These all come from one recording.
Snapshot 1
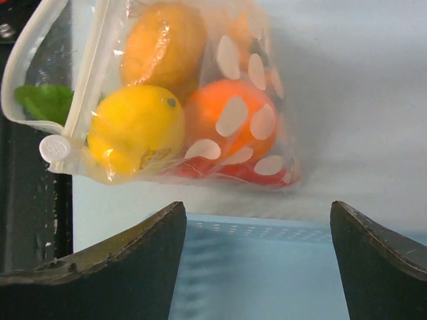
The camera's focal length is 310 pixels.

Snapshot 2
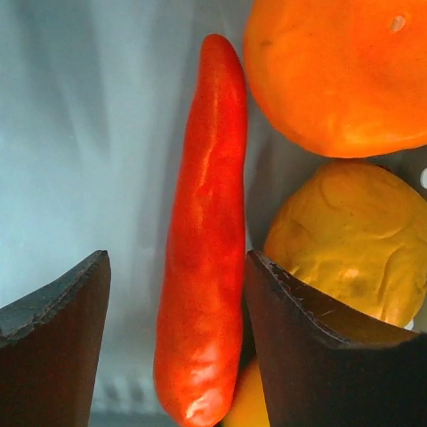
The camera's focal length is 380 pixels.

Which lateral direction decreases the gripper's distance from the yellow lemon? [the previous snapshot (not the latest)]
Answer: left
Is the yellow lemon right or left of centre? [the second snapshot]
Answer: right
